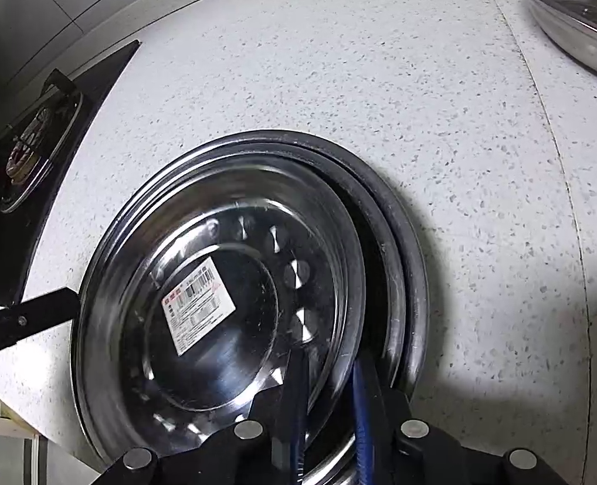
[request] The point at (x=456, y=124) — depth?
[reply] 17.0 cm
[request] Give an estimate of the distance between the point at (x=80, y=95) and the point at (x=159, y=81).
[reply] 17.8 cm
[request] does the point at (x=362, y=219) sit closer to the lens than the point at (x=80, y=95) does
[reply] yep
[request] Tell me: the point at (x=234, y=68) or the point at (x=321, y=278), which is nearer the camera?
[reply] the point at (x=321, y=278)
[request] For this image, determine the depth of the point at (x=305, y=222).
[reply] 15.9 cm
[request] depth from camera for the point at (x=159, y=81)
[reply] 32.8 cm
